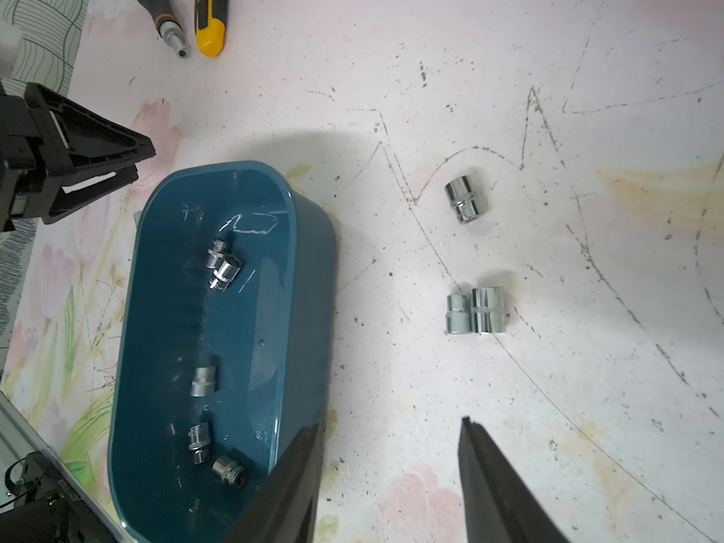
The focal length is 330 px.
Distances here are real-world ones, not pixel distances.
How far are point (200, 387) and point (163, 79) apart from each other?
0.340 m

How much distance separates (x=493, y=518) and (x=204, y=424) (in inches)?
11.76

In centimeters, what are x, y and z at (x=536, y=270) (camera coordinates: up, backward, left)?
(0.1, -19.0, -10.6)

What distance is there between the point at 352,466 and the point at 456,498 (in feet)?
0.245

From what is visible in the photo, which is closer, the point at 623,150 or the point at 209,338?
the point at 623,150

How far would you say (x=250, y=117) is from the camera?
12.72 inches

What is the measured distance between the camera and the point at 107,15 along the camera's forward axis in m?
0.483

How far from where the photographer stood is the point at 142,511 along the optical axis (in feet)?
0.860

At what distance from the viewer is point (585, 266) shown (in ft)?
0.583

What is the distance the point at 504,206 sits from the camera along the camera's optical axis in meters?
0.201

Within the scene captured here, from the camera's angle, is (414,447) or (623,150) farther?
(414,447)

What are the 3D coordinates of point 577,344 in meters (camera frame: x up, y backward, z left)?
(-0.039, -0.177, -0.122)

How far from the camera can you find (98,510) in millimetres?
390

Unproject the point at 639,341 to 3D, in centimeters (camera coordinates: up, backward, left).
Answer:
(-3.5, -16.3, -14.7)

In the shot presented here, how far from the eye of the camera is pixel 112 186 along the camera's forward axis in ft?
1.043

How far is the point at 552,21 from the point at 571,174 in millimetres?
95

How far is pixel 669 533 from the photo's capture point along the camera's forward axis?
0.153 m

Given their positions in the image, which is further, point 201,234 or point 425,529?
point 201,234

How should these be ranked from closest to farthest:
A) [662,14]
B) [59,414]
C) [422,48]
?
[662,14] < [422,48] < [59,414]

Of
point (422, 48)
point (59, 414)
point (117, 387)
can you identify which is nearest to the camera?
point (422, 48)

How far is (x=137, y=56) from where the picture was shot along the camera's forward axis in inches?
17.08

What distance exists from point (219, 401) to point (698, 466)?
1.085ft

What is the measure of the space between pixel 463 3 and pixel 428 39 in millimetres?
32
